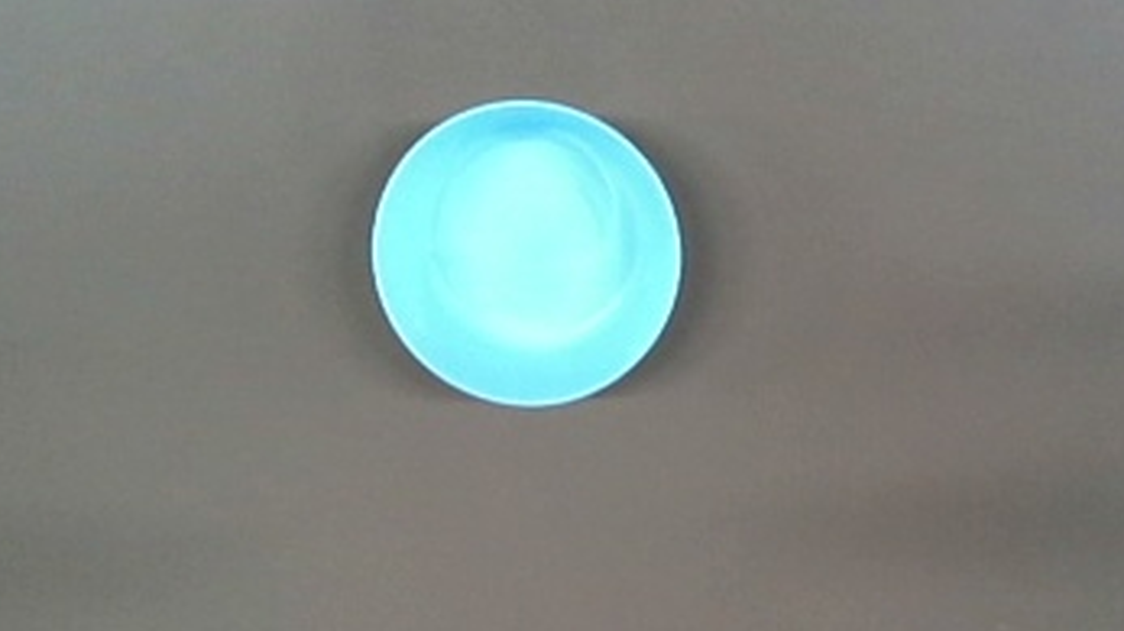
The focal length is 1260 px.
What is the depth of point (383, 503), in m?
0.563
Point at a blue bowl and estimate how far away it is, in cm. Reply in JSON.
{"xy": [526, 234], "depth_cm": 52.7}
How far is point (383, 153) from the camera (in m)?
0.515
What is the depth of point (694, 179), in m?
0.525
